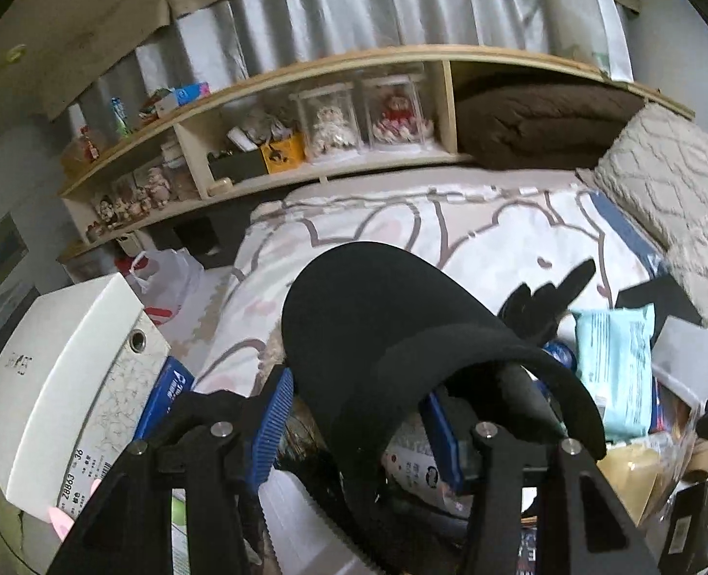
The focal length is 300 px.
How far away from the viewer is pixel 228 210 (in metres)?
0.813

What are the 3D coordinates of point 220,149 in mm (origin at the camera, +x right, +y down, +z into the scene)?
(-405, -423, 774)

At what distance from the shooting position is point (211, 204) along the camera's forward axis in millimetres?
792

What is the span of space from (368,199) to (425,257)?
17.7cm

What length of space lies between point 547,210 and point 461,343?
1.613ft

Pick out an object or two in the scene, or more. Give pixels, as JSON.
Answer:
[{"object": "black slipper", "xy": [393, 327]}]

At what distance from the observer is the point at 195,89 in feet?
1.935

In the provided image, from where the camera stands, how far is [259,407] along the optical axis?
0.284ft

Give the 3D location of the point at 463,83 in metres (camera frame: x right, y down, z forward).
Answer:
(0.319, -0.592, 0.672)

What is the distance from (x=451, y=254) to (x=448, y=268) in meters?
0.029

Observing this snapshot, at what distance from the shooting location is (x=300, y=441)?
0.232 metres

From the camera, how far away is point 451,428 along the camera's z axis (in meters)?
0.078

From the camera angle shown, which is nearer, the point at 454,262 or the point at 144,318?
the point at 144,318

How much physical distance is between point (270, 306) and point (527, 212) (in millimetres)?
457

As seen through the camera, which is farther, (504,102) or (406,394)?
(504,102)

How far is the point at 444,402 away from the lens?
0.301 feet

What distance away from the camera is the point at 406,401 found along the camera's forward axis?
9.8cm

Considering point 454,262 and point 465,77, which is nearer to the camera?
point 454,262
